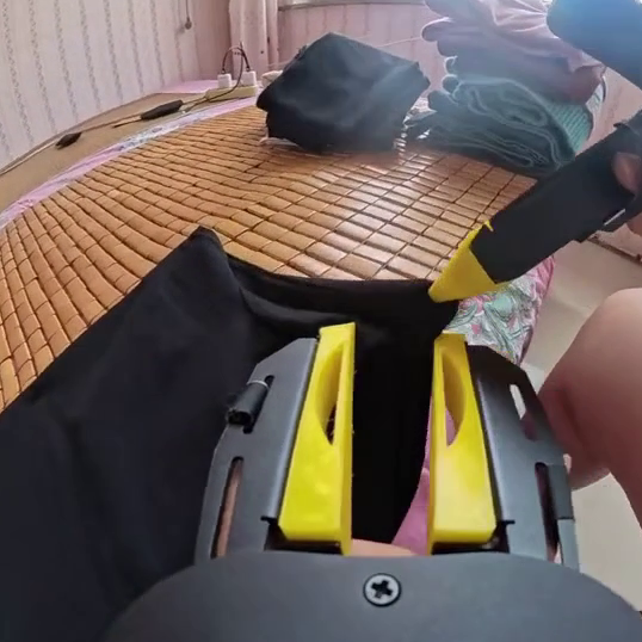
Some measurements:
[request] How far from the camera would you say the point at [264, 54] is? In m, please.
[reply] That's 1.675 m.
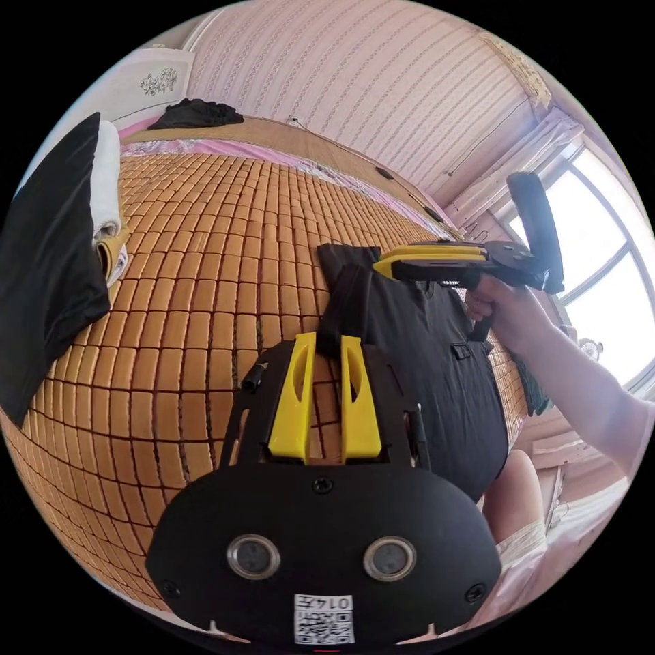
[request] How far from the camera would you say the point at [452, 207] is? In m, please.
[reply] That's 1.681 m.
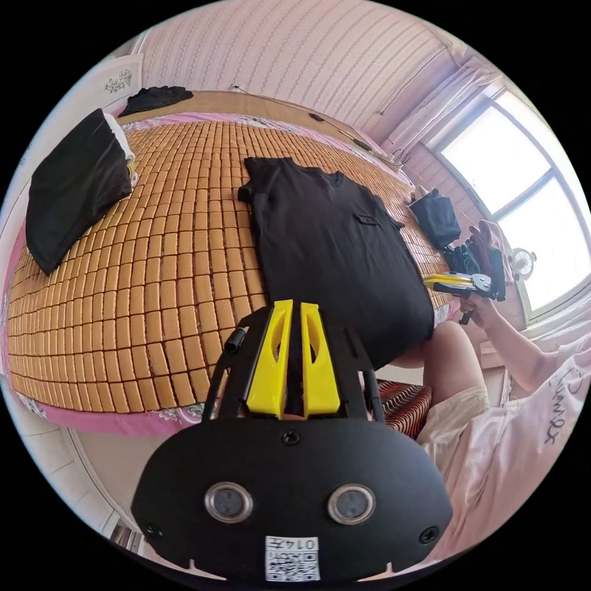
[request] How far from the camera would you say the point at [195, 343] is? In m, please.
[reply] That's 0.204 m.
